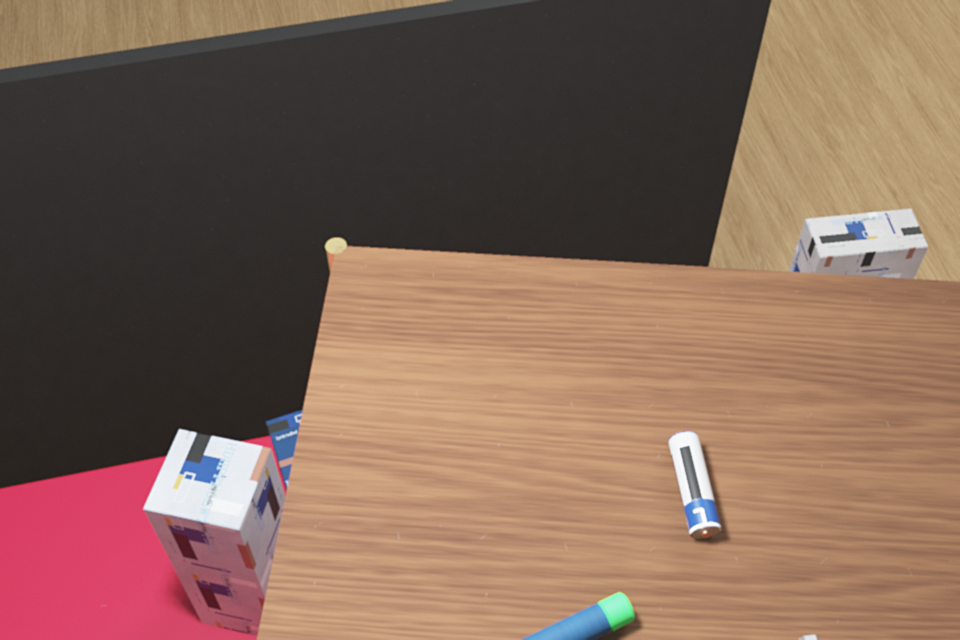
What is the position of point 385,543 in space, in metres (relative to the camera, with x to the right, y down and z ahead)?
(-0.044, 0.103, 0.539)

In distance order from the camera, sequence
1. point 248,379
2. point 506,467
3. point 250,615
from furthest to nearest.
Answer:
point 248,379 → point 250,615 → point 506,467

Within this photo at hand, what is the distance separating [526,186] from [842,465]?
2.745ft

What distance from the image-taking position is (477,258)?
0.640 metres

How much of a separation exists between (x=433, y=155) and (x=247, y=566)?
0.607 meters

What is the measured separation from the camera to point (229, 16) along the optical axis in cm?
266.4

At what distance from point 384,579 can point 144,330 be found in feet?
3.143

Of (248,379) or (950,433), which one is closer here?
(950,433)

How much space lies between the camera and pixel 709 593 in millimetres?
523

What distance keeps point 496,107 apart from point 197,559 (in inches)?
24.63

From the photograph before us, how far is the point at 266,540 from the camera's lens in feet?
2.677

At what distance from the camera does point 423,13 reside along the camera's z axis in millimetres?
1136

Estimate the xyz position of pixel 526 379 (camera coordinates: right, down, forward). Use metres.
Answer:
(0.024, 0.030, 0.592)

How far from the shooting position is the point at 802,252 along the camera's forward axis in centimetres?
94.3

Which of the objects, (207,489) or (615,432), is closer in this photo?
(615,432)

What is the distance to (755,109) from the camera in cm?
246.9

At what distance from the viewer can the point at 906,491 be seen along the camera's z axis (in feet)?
1.813
